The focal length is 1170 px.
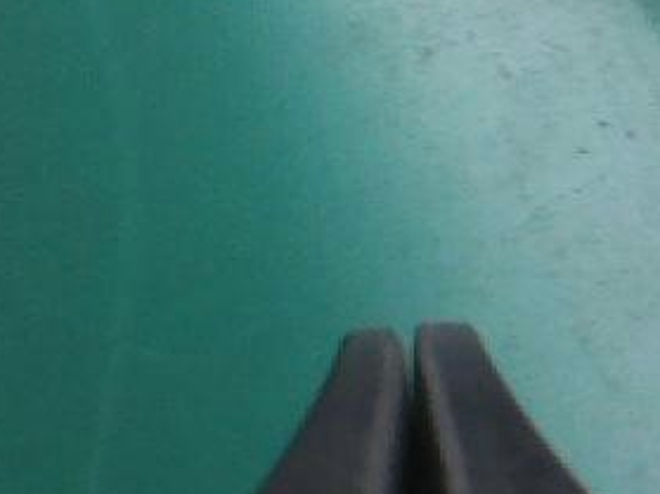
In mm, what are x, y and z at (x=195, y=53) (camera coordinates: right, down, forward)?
(-55, -79, 471)

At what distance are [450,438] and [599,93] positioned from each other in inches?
12.53

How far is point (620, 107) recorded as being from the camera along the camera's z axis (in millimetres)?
388

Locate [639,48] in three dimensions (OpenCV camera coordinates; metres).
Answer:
(0.109, -0.070, 0.402)

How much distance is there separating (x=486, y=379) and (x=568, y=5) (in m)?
0.345

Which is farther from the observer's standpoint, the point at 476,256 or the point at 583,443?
the point at 476,256

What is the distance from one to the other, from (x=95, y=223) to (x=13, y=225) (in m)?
0.034

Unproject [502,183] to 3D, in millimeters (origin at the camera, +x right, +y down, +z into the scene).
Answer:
(57, -21, 383)

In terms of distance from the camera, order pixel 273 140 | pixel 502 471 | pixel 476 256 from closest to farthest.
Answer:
pixel 502 471
pixel 476 256
pixel 273 140

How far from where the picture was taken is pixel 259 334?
1.235 feet

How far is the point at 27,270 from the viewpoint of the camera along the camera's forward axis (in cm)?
42.4

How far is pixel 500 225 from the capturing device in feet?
1.224

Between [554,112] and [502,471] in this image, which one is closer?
[502,471]

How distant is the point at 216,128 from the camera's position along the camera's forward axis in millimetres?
440

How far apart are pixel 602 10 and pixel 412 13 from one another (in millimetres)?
74

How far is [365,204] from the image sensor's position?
0.395 m

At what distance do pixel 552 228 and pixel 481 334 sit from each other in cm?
4.3

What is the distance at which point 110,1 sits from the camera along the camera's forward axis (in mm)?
511

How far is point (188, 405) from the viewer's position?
36.9 cm

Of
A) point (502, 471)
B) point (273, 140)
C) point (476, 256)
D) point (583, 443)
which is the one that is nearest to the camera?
point (502, 471)

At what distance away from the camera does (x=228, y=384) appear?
0.369m

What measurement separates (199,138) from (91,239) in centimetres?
5.5

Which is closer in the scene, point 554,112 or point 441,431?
point 441,431
